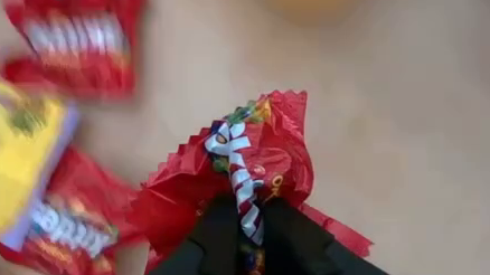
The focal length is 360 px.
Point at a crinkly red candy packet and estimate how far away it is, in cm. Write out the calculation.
Pixel: (78, 229)
Edges: (46, 273), (116, 178)
Size in the image = √((116 − 46)² + (273 − 178)²) = 118 px
True size ≈ 6.0 cm
Depth = focal length × true size ÷ size in the image = 360 × 6.0 ÷ 118 = 18.3 cm
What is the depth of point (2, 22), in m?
0.208
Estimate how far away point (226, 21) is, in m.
0.211
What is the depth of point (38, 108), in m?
0.190
